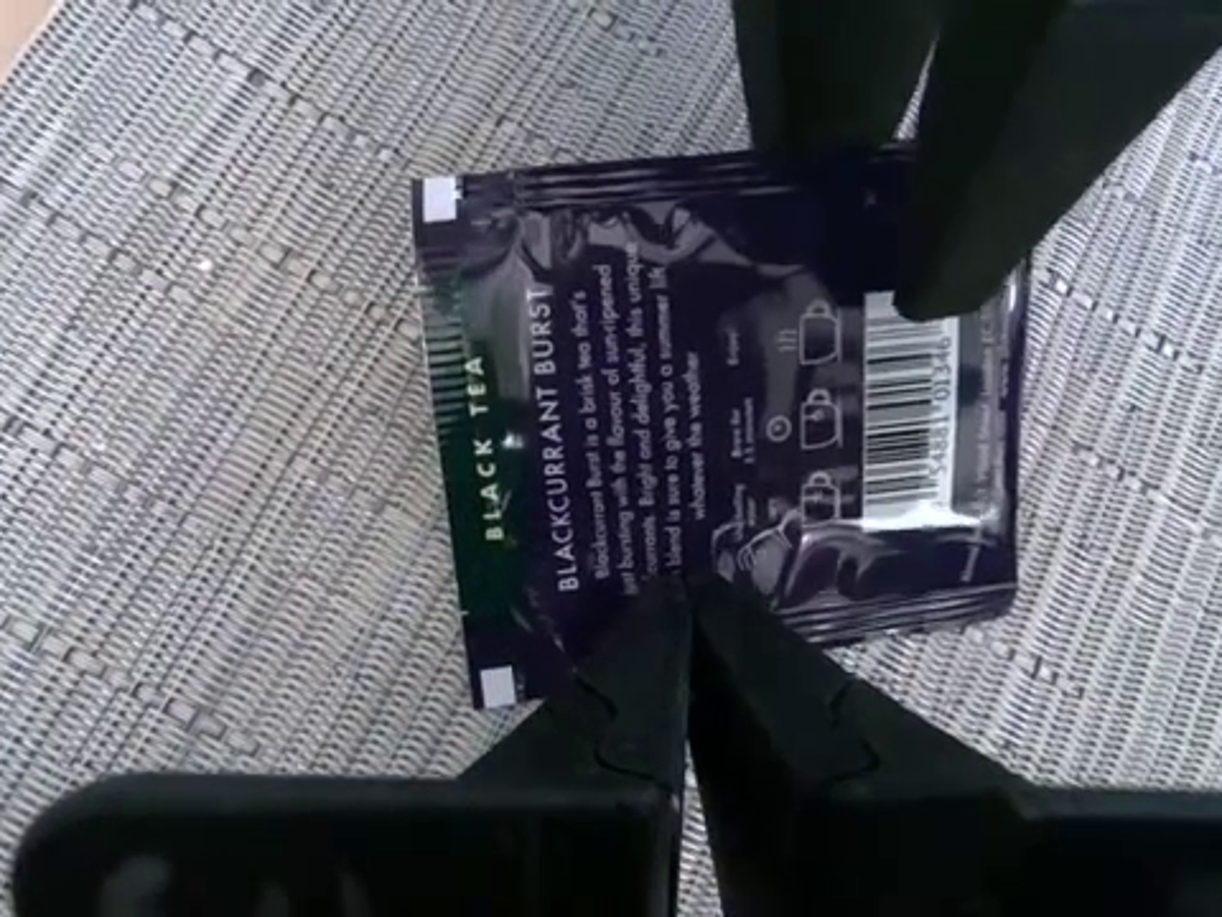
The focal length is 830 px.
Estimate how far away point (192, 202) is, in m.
0.100
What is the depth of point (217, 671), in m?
0.093
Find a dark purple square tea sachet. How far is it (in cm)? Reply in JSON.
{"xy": [706, 419], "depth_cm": 9.8}
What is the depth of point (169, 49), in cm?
10.2
